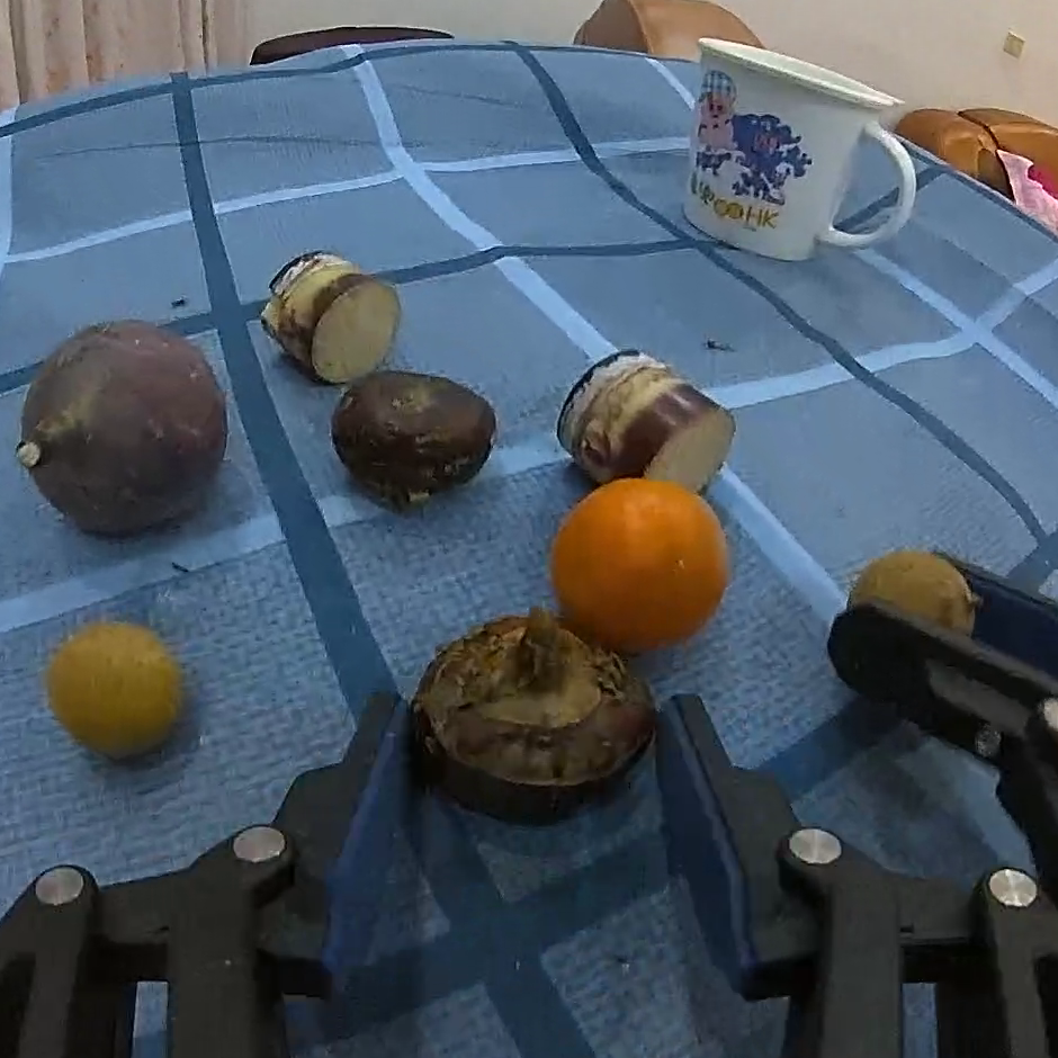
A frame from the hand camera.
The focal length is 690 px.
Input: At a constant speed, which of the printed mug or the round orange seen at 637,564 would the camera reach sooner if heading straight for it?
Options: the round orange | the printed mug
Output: the round orange
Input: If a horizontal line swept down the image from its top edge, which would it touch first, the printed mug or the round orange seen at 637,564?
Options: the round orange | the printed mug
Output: the printed mug
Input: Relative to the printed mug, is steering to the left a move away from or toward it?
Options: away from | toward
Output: away from
